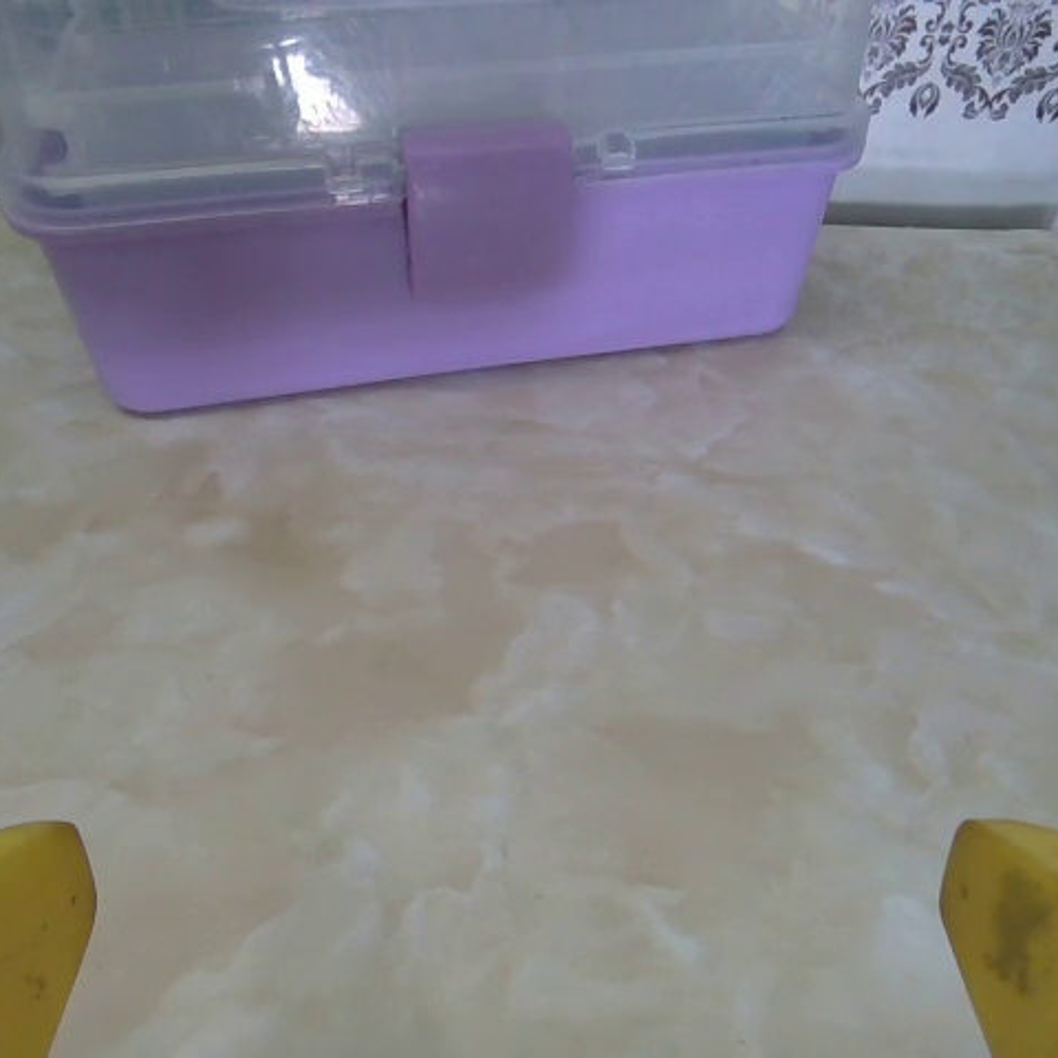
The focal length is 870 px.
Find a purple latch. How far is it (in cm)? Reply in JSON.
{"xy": [488, 186], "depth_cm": 24.5}
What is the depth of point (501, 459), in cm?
27.4
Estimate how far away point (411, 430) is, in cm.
28.5
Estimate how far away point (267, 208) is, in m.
0.24
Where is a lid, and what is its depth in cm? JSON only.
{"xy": [146, 109], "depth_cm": 22.7}
